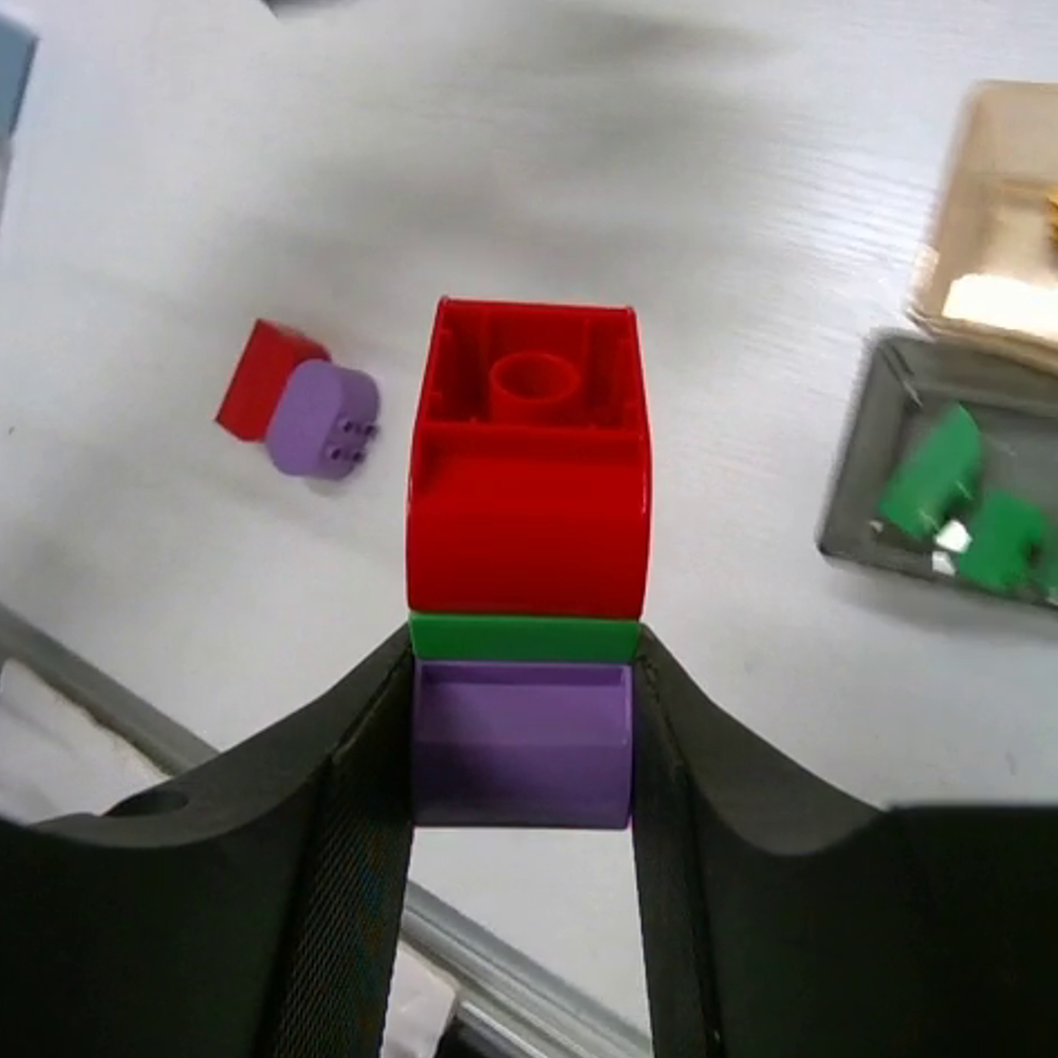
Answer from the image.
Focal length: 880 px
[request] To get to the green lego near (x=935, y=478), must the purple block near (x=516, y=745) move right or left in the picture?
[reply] right
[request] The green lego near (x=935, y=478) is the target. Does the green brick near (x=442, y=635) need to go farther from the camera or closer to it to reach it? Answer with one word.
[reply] farther
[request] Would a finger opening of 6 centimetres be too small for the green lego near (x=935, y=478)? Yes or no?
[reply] No
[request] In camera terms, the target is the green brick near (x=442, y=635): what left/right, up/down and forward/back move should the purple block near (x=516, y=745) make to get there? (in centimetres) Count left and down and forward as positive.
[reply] (+1.0, -1.5, +0.0)
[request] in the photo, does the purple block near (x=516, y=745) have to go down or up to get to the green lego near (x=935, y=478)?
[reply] up
